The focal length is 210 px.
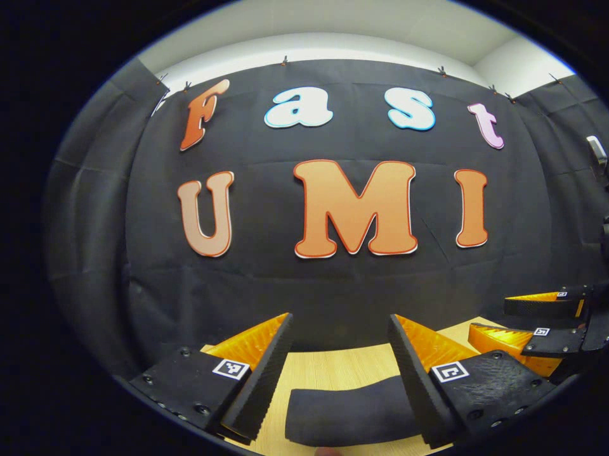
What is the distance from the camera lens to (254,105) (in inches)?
21.66

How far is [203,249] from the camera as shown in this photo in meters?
0.573

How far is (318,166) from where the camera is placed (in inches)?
19.93

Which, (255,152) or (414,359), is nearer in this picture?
(414,359)

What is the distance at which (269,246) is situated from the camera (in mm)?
548

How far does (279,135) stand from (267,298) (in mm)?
534

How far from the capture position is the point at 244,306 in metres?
0.580

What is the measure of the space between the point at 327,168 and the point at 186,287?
2.063 feet

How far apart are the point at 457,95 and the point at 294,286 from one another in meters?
0.979

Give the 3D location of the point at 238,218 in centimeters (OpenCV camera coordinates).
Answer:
(-18.5, -2.9, 55.0)

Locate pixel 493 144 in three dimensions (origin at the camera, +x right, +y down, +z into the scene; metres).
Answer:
(0.655, -0.365, 0.430)

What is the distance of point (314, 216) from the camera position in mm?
508

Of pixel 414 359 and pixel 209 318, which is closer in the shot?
pixel 414 359

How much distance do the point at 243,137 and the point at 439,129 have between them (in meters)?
0.612

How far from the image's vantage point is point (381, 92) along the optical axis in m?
0.492

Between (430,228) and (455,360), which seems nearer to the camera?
(455,360)

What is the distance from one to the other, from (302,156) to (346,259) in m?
0.336

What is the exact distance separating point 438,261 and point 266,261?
483 millimetres

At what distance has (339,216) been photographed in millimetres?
499

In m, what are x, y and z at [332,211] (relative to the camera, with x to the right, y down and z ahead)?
(0.070, -0.048, 0.500)

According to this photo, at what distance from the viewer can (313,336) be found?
51.7 centimetres
